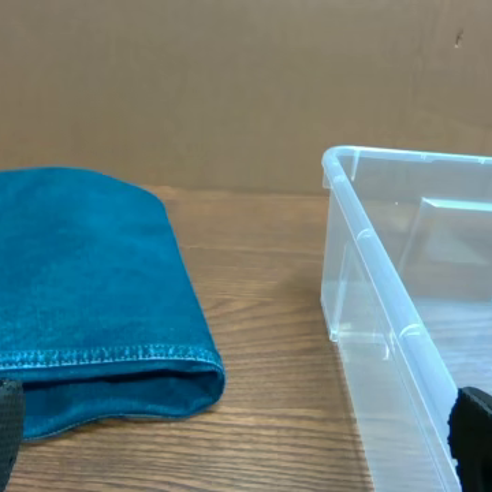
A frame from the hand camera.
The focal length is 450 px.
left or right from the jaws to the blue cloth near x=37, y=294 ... left
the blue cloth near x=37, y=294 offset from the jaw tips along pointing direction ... 18.5 cm
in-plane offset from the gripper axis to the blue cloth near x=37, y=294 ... left by 13.5 cm and down by 8.9 cm
